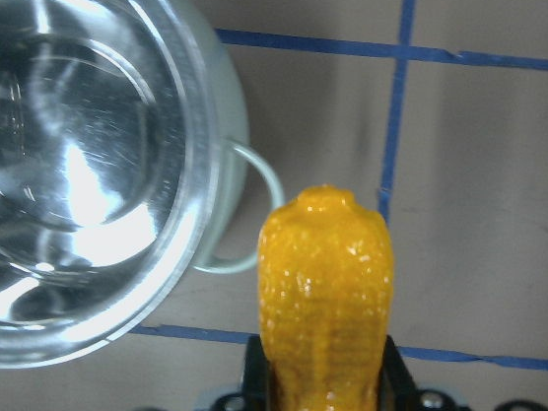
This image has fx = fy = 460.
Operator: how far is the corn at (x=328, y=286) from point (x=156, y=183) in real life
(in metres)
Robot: 0.200 metres
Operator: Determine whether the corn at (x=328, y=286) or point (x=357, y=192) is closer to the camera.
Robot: The corn at (x=328, y=286)
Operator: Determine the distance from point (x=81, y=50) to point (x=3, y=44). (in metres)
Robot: 0.048 metres
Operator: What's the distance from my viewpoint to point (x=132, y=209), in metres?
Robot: 0.312 metres
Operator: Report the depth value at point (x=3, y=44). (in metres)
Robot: 0.297 metres
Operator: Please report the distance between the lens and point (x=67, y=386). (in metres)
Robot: 0.383 metres
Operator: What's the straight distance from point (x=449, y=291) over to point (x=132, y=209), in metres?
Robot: 0.245 metres
